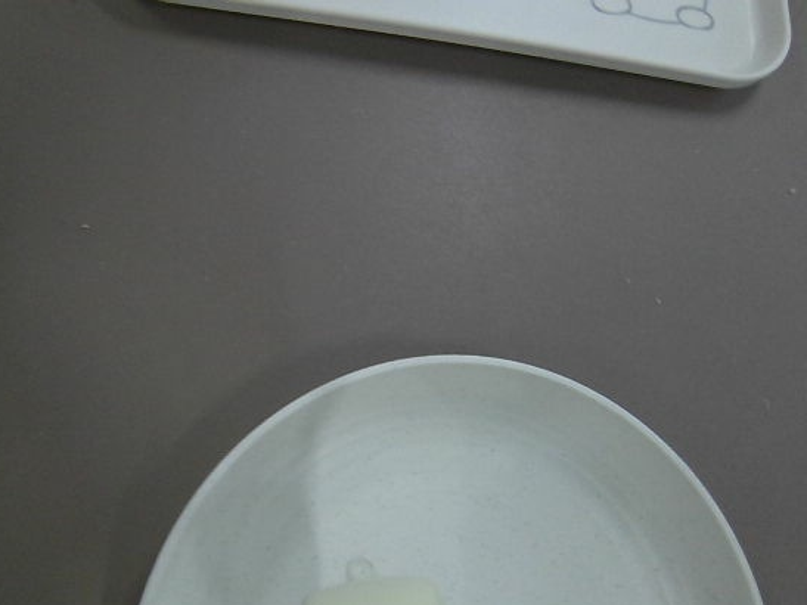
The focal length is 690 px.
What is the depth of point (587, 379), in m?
0.264
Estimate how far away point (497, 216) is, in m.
0.277
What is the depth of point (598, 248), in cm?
27.9
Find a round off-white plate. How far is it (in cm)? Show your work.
Pixel: (589, 568)
Edges: (171, 531), (731, 531)
Size in the image = 731 - 171 = 560 px
True size ≈ 17.9 cm
Distance from the camera = focal length × true size / size in the image = 690 × 17.9 / 560 = 22.1 cm
